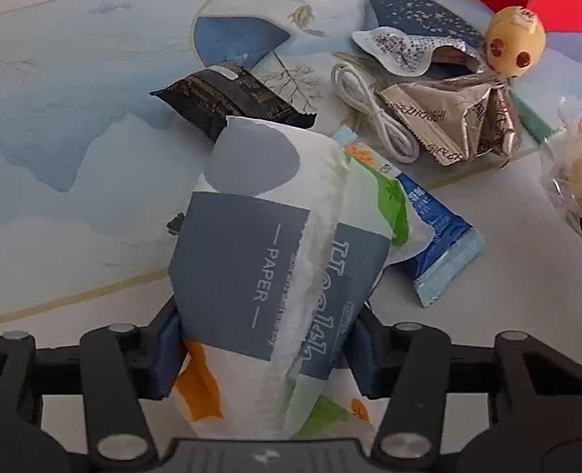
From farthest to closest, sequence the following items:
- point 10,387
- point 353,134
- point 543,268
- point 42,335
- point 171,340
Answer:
point 353,134 → point 543,268 → point 42,335 → point 171,340 → point 10,387

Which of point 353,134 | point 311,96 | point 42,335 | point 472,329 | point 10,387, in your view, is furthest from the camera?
point 311,96

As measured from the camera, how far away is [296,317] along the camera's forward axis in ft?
0.412

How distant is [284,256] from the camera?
5.06 inches

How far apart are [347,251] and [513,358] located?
0.058 metres

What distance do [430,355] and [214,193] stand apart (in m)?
0.078

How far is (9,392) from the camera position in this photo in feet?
0.232

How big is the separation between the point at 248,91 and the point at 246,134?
0.320 feet

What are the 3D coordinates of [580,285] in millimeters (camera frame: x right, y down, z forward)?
(154, 29, 224)

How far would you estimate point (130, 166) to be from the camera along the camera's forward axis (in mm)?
236

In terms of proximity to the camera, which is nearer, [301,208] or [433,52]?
[301,208]

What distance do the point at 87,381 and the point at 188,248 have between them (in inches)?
2.39

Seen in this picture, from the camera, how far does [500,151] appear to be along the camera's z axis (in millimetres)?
239

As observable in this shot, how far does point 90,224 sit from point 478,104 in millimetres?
202

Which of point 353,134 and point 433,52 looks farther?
point 433,52

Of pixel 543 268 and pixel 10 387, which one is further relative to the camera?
pixel 543 268

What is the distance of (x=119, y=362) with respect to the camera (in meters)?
0.088

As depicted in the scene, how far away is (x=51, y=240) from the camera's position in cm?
20.5

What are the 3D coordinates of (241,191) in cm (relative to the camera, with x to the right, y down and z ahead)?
(-1.4, -1.3, 13.7)

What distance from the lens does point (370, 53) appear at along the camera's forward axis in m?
0.309

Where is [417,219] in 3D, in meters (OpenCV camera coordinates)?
(0.045, -0.006, 0.169)

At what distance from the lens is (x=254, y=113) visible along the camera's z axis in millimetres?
230

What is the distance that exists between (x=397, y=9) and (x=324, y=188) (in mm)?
308
